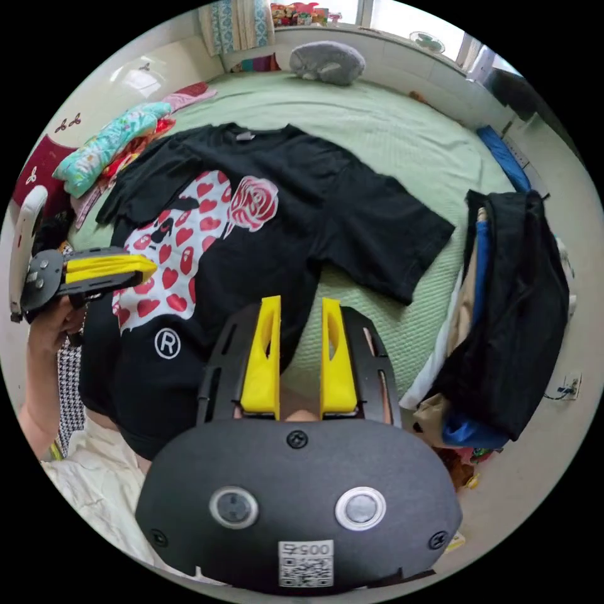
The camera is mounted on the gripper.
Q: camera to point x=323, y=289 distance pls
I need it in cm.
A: 22.1cm
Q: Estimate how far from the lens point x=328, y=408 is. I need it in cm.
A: 6.0cm
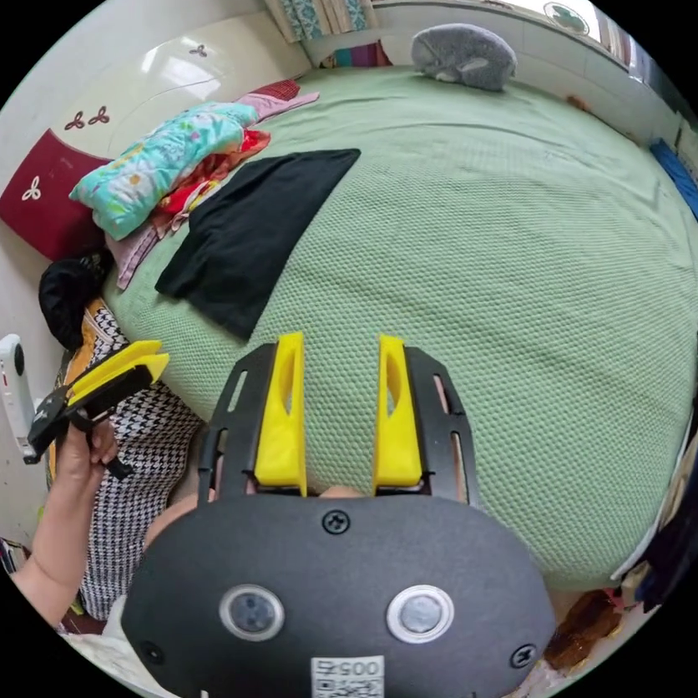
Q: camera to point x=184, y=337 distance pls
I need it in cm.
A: 30.7cm
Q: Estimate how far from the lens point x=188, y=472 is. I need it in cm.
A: 69.2cm
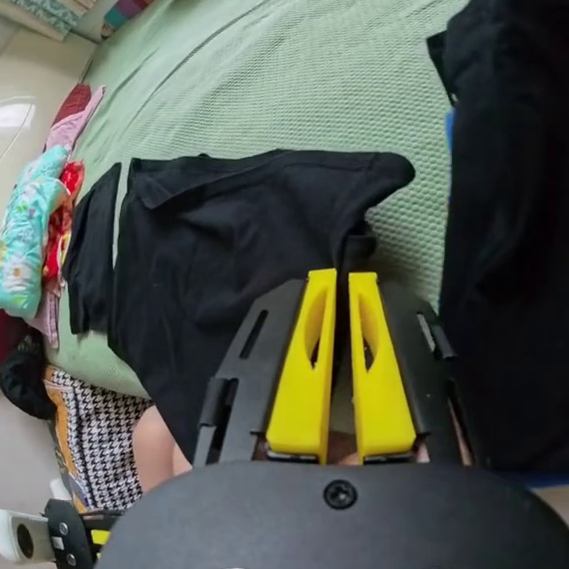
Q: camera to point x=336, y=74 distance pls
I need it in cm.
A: 28.9cm
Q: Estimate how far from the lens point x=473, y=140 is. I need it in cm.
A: 11.0cm
